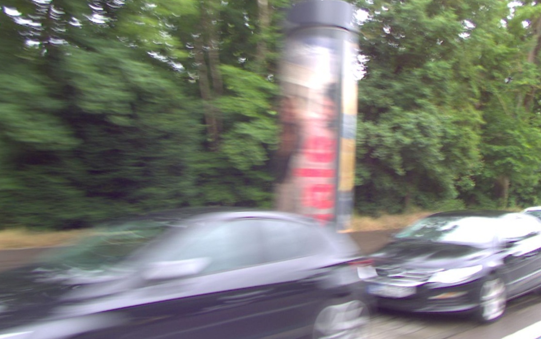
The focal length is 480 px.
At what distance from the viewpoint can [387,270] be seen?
21.4ft

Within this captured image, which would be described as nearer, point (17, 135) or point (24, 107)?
point (17, 135)

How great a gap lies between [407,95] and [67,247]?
49.9ft

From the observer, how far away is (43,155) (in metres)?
11.0

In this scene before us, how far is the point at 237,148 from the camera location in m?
13.1

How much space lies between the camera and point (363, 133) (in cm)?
1772

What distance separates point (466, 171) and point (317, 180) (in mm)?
16427

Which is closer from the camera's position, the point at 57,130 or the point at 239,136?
the point at 57,130

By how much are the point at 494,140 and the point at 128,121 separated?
20550mm

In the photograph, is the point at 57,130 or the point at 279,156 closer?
the point at 279,156

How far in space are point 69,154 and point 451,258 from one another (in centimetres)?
846

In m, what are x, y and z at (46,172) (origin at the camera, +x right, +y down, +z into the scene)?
(-5.31, 0.07, 11.13)

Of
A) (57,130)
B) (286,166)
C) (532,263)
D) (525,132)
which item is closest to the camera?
(532,263)

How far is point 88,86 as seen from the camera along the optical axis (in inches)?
442

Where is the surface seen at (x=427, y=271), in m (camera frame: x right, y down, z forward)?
(1.96, 1.23, 6.09)

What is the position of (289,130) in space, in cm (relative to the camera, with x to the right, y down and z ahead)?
(35, -68, 895)

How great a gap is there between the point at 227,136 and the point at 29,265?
9.86 meters

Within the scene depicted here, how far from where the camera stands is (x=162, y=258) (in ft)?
15.2

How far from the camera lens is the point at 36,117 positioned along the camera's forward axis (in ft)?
32.0

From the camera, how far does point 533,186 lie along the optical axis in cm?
2837

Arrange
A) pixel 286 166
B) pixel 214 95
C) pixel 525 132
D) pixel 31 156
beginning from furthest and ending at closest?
pixel 525 132
pixel 214 95
pixel 31 156
pixel 286 166

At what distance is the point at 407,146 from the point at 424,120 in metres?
1.08

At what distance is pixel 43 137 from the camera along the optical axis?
32.1 ft
